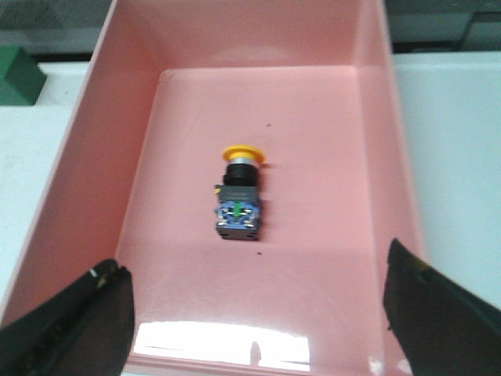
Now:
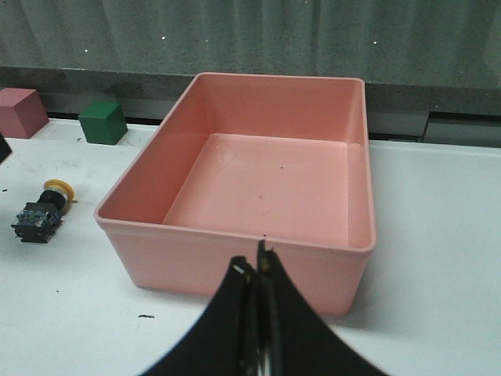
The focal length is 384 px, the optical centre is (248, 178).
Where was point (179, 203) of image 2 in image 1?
[136, 204]
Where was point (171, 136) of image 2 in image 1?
[98, 123]
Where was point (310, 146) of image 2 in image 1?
[303, 77]
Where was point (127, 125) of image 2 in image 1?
[45, 68]
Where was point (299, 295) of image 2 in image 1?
on the gripper
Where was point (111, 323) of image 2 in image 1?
out of view
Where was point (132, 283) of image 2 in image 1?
hidden
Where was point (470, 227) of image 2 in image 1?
out of view
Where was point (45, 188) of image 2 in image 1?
out of view
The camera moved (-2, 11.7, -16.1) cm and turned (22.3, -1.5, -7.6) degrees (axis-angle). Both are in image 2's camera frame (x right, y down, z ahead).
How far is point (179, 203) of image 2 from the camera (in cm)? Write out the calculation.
Same point in image 1: (136, 204)
Lens distortion: small
With the camera's turn undone = (136, 204) rotated by (-22.3, 1.5, 7.6) degrees = (123, 348)
Shift in y = 348 - 203 = 145 px
Pixels from centre = 348 - 178 = 170 px
Depth = (focal length × move down - pixels from centre × move ahead) / shift = (384 × 11.7 - 170 × (-16.1)) / 145 = (4492.8 - (-2737)) / 145 = 7229.8 / 145 = 49.9 cm
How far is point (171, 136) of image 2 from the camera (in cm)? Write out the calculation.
Same point in image 1: (98, 123)
Lens distortion: small
With the camera's turn undone = (98, 123) rotated by (-22.3, 1.5, 7.6) degrees = (107, 255)
Shift in y = 255 - 136 = 119 px
Pixels from centre = 255 - 178 = 77 px
Depth = (focal length × move down - pixels from centre × move ahead) / shift = (384 × 11.7 - 77 × (-16.1)) / 119 = (4492.8 - (-1239.7)) / 119 = 5732.5 / 119 = 48.2 cm
